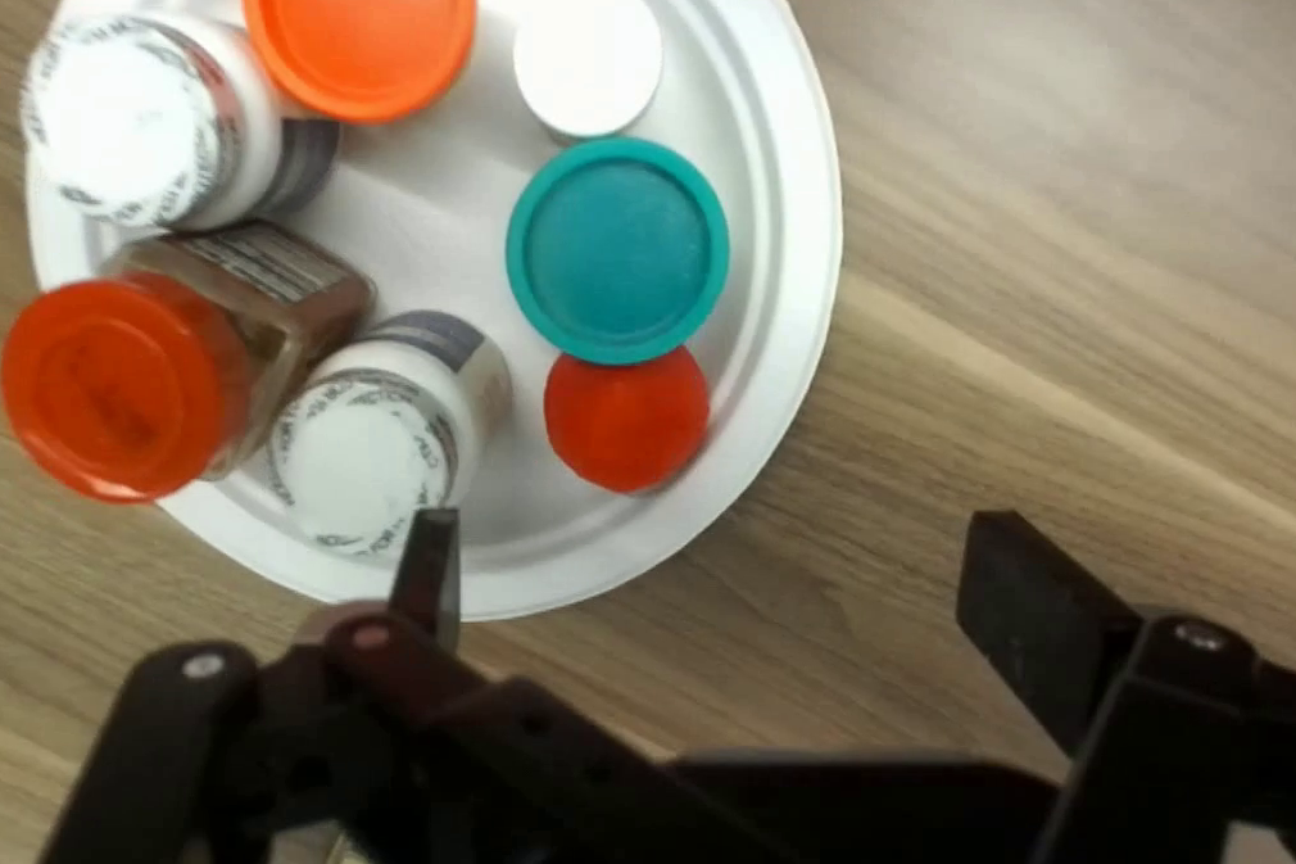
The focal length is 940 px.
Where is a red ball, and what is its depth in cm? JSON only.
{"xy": [625, 424], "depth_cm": 24.0}
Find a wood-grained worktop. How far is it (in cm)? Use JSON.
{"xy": [1046, 277], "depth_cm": 26.1}
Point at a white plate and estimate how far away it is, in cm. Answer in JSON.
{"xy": [797, 240], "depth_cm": 24.8}
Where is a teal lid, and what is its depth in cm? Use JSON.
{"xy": [617, 252], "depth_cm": 22.0}
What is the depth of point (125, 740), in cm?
9.5
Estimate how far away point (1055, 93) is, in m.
0.25
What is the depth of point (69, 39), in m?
0.18
